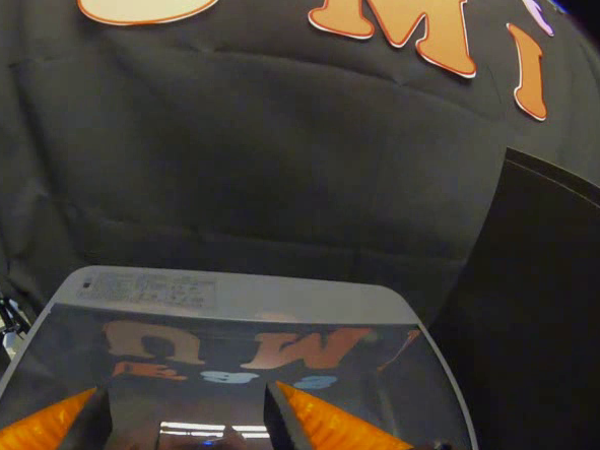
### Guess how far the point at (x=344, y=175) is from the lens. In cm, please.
The point at (x=344, y=175) sits about 61.3 cm away.

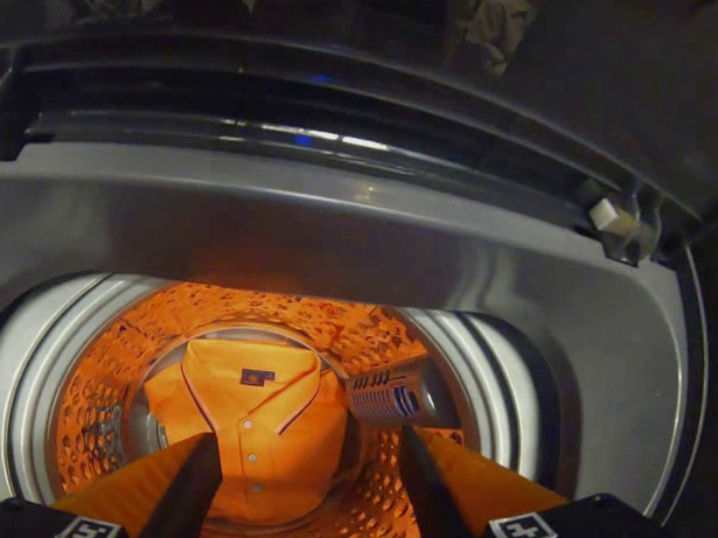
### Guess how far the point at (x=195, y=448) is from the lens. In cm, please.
The point at (x=195, y=448) sits about 12.6 cm away.

